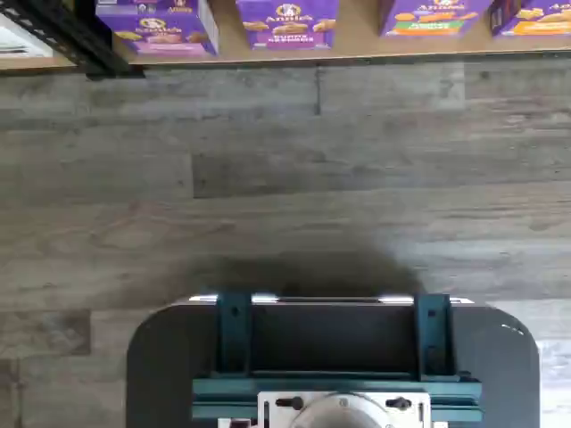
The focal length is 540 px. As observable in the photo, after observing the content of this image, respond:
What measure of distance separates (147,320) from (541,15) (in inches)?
27.81

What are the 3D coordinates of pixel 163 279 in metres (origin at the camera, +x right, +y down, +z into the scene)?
(-0.238, 0.103, 0.991)

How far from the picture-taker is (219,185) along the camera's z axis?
99.0 centimetres

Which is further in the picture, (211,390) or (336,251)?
(336,251)

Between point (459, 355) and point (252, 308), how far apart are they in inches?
10.17

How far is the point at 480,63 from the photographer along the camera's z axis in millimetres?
980

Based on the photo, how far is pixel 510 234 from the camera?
975 mm

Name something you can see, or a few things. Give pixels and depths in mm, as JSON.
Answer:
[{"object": "dark teal-bracketed mount", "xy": [335, 385], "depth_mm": 585}, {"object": "tan board", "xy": [357, 52], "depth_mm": 916}, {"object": "purple box", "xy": [155, 27], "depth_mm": 765}]

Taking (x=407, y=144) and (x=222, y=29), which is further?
(x=407, y=144)

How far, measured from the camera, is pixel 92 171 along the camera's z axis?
1.00 m

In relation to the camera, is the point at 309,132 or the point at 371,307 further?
the point at 309,132

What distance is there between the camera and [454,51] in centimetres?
91.6

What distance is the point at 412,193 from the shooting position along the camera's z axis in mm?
980

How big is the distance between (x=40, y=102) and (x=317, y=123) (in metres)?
0.51

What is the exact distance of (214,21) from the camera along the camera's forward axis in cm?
85.3

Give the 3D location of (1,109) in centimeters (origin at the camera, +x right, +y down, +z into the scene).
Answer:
(-54.2, -21.3, 100.5)

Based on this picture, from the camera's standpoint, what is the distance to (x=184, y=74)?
39.25 inches

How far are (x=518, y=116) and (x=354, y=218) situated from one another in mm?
347
